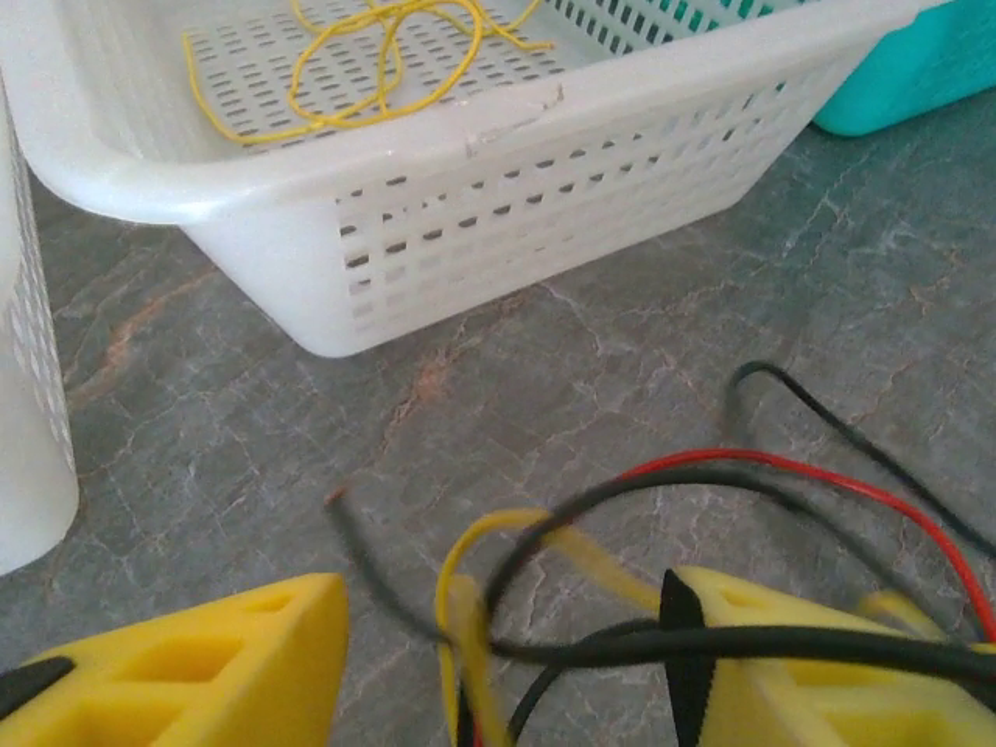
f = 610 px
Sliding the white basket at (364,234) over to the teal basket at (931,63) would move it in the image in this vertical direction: up.
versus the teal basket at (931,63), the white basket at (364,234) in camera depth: closer
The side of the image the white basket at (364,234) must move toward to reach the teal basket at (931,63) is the right.
